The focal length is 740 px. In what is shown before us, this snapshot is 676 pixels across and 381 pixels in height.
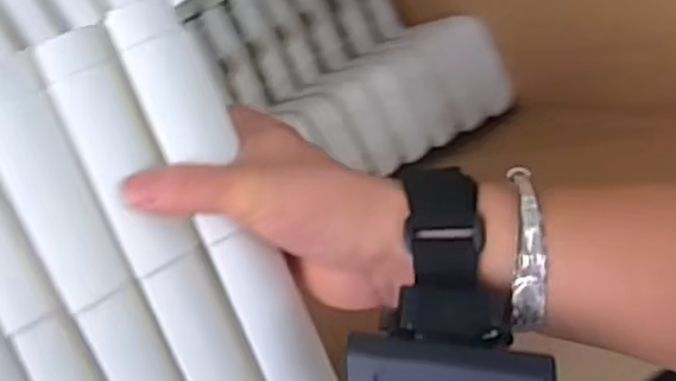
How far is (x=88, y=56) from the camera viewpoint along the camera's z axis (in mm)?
291

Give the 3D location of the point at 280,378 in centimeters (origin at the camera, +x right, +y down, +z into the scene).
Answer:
(-2.4, 7.8, 30.5)

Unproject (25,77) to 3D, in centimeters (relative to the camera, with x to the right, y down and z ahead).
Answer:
(-12.3, -4.5, 27.7)

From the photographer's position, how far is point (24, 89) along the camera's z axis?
27.5cm

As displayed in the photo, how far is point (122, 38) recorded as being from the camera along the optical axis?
0.290m

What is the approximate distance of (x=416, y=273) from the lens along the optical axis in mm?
280

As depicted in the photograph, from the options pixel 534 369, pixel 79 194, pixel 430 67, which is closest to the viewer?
pixel 534 369

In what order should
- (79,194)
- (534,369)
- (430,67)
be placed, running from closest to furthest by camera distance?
(534,369) < (79,194) < (430,67)

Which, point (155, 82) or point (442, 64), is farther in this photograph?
point (442, 64)

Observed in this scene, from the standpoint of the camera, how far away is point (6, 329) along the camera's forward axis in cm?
28.4

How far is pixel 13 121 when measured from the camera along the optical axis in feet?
0.891

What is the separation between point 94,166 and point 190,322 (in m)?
0.075

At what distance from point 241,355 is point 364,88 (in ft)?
1.189

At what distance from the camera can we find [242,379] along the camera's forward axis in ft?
1.012

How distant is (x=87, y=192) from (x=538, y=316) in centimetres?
17.5

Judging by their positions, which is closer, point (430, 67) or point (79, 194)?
point (79, 194)

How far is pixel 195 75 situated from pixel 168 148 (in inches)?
1.48

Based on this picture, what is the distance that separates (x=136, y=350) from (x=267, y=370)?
55 millimetres

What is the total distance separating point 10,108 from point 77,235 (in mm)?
56

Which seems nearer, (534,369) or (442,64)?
(534,369)

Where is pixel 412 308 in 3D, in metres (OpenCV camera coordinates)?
(0.025, 0.041, 0.267)

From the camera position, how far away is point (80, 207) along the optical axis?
28.2 cm

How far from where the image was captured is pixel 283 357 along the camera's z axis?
308 mm
